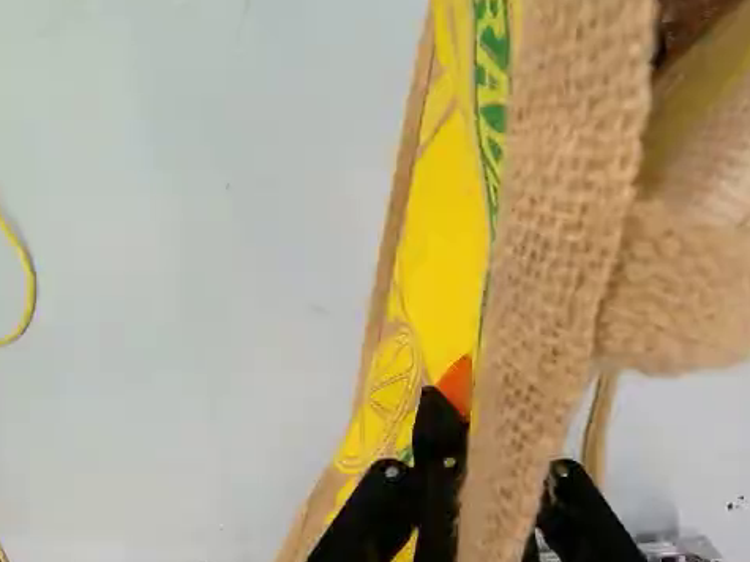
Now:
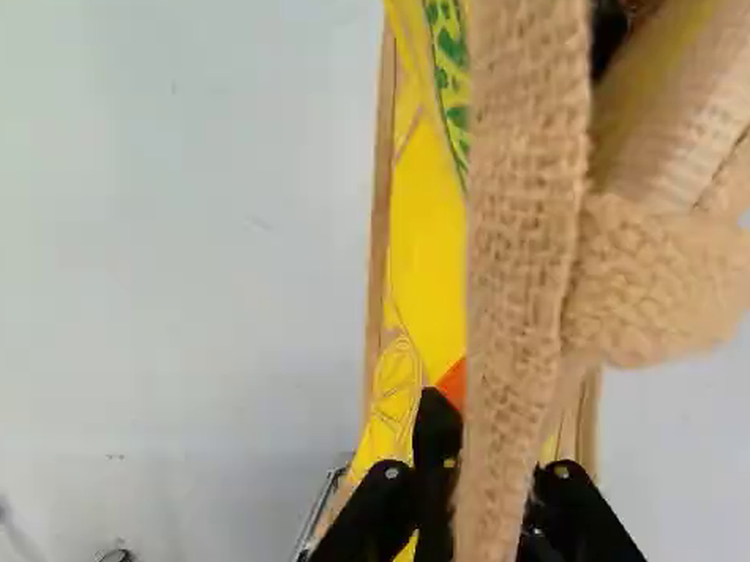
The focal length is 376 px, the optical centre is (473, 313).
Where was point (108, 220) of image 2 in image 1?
[177, 327]
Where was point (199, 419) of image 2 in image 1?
[282, 520]
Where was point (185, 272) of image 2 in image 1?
[253, 369]
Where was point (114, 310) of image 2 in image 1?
[192, 415]
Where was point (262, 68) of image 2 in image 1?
[305, 148]
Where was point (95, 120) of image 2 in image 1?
[155, 231]
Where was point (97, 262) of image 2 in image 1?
[172, 370]
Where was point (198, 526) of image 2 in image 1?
out of view
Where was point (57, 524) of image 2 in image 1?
out of view
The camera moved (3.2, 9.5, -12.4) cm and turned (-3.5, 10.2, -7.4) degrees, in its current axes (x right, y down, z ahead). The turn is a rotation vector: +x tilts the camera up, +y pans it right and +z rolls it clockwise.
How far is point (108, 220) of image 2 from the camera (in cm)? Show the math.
Match in image 1: (177, 327)
Lens distortion: too large to triangulate
Estimated depth ≈ 79.0 cm
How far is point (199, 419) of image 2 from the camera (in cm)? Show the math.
Match in image 1: (282, 520)
Lens distortion: small
Without the rotation = (282, 520) rotated by (3.5, -10.2, 7.4) degrees = (169, 481)
Disparity in y = 481 - 419 = 62 px
Pixels from centre = 481 - 313 = 168 px
Depth = (focal length × move down - pixels from centre × move ahead) / disparity = (376 × 9.5 - 168 × (-12.4)) / 62 = (3572 - (-2083.2)) / 62 = 5655.2 / 62 = 91.2 cm
